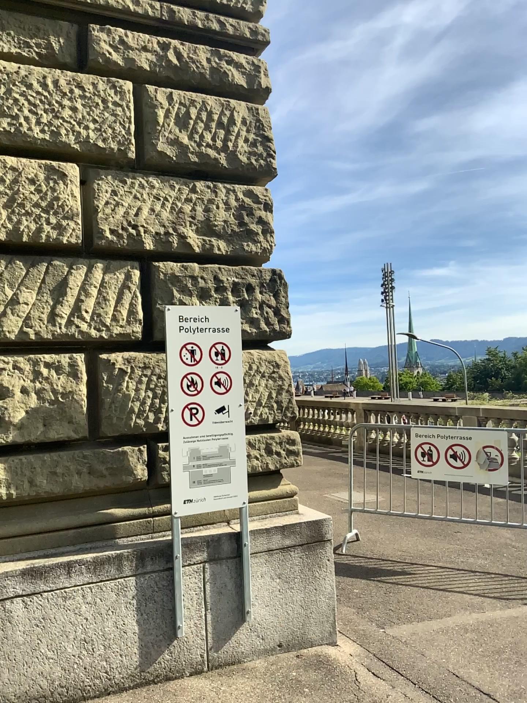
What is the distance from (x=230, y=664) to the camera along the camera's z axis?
10.4 feet

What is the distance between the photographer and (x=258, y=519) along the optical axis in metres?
3.38

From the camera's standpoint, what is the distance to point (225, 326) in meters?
3.20

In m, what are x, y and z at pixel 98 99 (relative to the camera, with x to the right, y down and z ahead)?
(-0.90, -1.34, 3.21)

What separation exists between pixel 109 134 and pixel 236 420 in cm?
172

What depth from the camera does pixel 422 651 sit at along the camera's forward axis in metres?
3.31

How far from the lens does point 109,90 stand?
3.23 metres

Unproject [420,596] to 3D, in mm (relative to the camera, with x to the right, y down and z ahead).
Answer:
(1104, 1765, 4105)

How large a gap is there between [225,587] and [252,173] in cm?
239

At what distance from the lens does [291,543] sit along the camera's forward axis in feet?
11.0

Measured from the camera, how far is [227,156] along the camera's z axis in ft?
11.5

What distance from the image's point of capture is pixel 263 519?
3.39 metres

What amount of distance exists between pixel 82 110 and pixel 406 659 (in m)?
3.48

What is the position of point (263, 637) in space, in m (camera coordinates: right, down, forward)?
(0.01, 1.62, 3.23)

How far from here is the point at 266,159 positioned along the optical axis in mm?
3590
